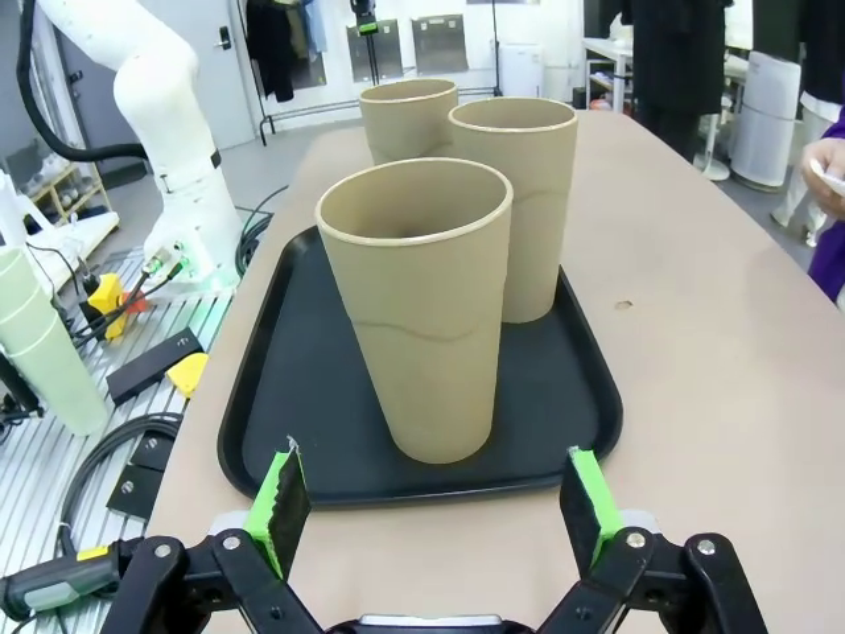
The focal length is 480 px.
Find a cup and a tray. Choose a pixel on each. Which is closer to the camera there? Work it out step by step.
Cup: at (398, 221), depth ≈ 24.7 cm
Tray: at (304, 386), depth ≈ 33.9 cm
Comparison: 24.7 < 33.9
Answer: cup
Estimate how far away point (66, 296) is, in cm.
74.0
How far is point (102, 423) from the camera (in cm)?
52.1
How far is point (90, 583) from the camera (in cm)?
32.1
